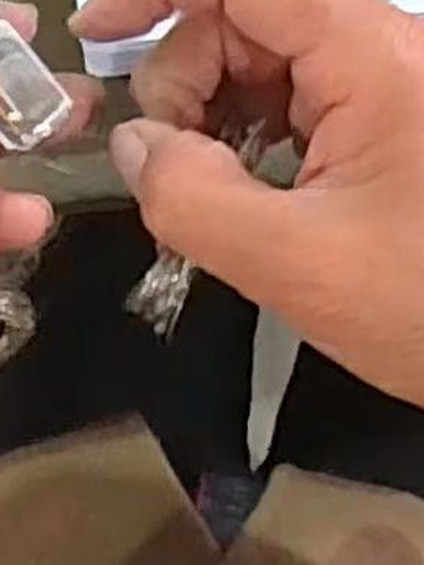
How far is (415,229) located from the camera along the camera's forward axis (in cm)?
21.2

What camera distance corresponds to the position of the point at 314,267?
0.21m

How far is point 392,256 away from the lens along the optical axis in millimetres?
213

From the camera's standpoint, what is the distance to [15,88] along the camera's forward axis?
24.2cm

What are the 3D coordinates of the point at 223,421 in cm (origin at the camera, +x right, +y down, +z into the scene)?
(0.5, 6.8, 51.1)

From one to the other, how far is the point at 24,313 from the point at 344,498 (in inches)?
7.99

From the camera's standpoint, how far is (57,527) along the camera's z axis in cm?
40.5

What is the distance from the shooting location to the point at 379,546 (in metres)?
0.39

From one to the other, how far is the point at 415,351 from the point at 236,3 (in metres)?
0.08

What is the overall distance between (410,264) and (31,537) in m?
0.24

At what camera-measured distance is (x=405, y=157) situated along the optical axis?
21.1 cm

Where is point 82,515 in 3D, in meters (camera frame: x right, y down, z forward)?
(-0.051, 0.092, 0.406)

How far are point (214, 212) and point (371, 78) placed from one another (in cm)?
4.2

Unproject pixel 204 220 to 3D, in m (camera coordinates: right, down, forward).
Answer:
(-0.002, -0.013, 0.220)

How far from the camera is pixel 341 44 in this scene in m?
0.21

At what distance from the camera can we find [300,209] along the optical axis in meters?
0.22
